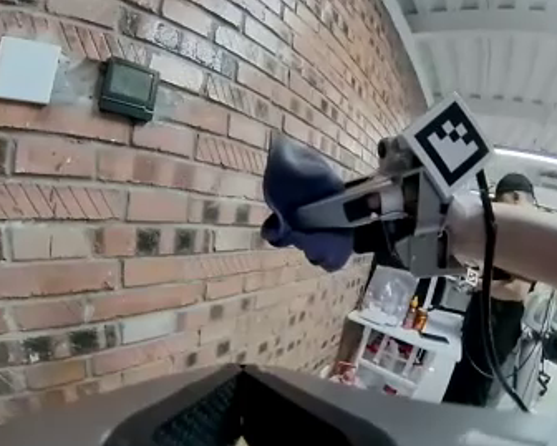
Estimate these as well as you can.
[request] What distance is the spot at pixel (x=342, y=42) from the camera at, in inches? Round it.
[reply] About 32 inches
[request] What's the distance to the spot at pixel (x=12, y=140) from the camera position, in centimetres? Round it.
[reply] About 21 centimetres
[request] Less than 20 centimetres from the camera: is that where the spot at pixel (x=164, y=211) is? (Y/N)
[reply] N
